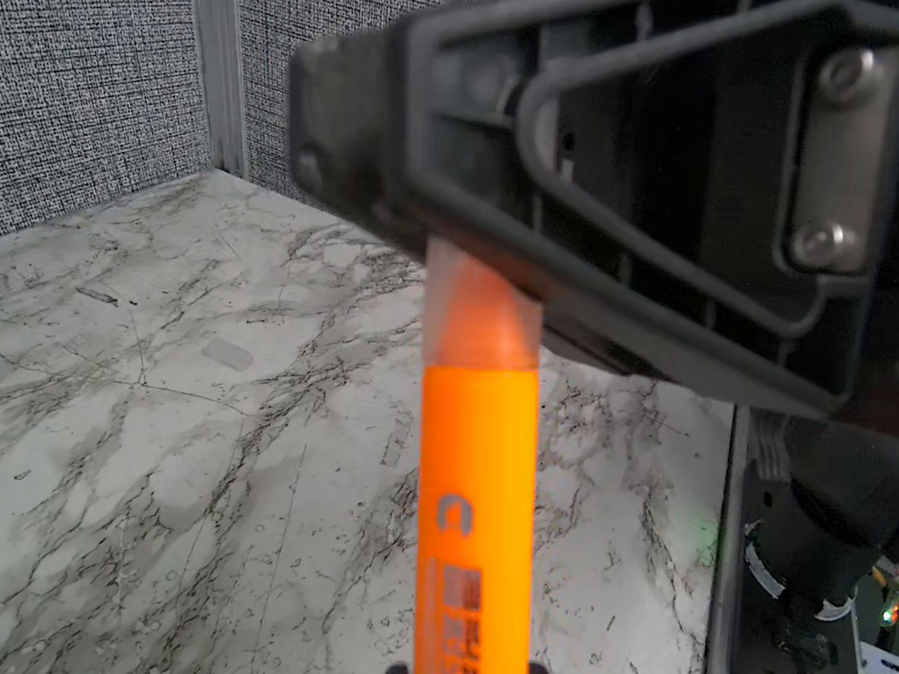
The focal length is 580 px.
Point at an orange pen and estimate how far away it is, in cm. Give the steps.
Location: (475, 547)
Opposite edges: (417, 558), (532, 562)
Apparent size = √((532 - 417)² + (562 - 558)²) = 115 px
Real size ≈ 1.5 cm
Distance from the camera = focal length · real size / apparent size = 580 · 1.5 / 115 = 7.6 cm
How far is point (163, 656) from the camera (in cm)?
29.6
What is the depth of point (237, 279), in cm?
57.9
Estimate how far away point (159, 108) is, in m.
0.729
